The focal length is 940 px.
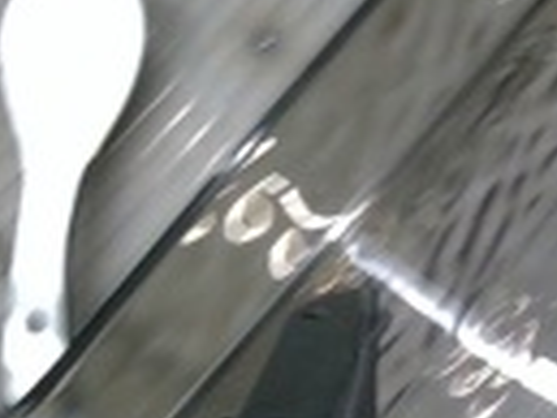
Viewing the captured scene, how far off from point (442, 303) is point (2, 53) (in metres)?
0.15

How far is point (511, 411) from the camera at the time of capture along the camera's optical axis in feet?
0.70

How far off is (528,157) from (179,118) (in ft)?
0.37

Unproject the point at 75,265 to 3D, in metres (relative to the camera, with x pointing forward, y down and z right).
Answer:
(0.273, 0.016, -0.055)

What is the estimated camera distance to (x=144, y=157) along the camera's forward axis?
28.7 centimetres

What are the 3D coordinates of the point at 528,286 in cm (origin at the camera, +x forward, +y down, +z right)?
(22.8, 1.9, 6.3)

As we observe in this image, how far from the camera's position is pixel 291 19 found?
0.30m

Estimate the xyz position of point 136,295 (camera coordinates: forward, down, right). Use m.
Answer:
(0.172, 0.016, -0.024)

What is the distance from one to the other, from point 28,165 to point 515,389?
14.8 centimetres

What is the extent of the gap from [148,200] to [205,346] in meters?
0.09

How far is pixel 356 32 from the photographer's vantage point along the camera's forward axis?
7.40 inches

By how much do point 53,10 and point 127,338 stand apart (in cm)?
15.0

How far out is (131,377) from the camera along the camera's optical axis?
0.599ft

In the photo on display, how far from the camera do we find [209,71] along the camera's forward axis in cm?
29.7

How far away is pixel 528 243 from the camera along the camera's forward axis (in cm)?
23.4

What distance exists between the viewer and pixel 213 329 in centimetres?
19.6

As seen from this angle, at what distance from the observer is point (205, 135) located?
284 millimetres
